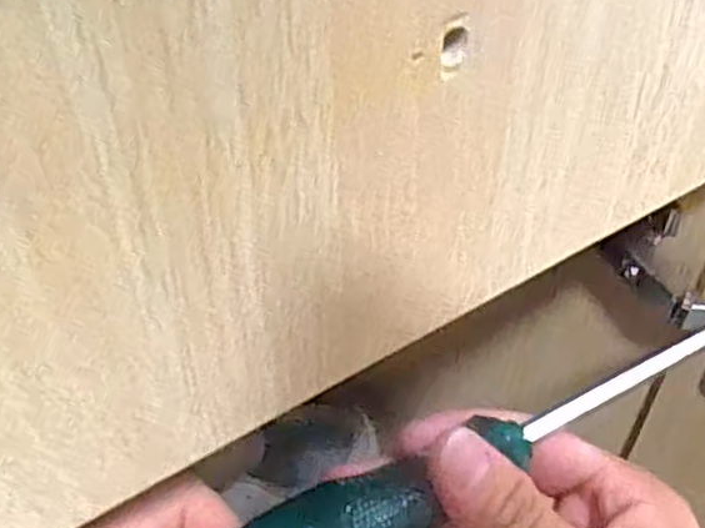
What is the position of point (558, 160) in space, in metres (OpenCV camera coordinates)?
(0.044, -0.022, 0.171)

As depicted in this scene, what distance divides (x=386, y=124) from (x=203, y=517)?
13.8 cm

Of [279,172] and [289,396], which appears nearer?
[279,172]

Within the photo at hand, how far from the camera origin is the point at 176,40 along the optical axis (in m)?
0.102

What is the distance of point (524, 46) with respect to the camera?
0.468 feet

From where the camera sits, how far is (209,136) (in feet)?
0.378

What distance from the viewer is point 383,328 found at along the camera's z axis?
0.575ft

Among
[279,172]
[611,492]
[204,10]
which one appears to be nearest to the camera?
[204,10]

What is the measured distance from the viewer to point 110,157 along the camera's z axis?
108mm

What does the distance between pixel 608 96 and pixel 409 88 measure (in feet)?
0.185

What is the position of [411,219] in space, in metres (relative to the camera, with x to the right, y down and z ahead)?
(0.012, -0.009, 0.156)

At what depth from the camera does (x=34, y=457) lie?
137 mm

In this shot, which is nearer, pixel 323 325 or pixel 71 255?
pixel 71 255

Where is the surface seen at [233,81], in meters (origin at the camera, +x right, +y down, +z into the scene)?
(-0.017, -0.025, 0.112)

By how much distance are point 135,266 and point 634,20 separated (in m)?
0.105

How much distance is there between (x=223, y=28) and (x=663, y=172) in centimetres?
13.5

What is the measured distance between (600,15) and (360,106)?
0.054 meters

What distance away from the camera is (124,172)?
0.111 meters

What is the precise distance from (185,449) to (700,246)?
224 mm

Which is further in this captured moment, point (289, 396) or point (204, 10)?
point (289, 396)

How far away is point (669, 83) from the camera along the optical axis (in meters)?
0.177

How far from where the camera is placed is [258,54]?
0.111 metres

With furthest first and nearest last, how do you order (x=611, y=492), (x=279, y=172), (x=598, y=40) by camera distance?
(x=611, y=492) → (x=598, y=40) → (x=279, y=172)
